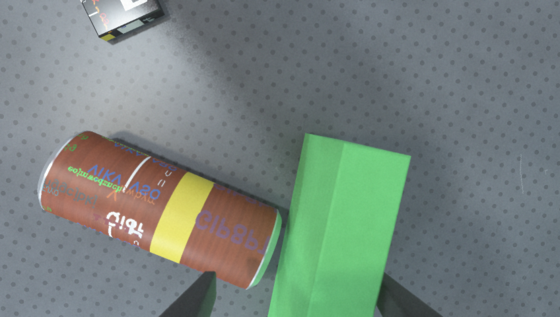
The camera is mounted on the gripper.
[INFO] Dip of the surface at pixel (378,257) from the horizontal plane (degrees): 0
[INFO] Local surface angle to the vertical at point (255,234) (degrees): 59
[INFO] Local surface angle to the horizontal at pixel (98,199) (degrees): 0
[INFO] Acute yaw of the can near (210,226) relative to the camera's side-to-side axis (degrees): 24
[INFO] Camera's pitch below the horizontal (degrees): 83
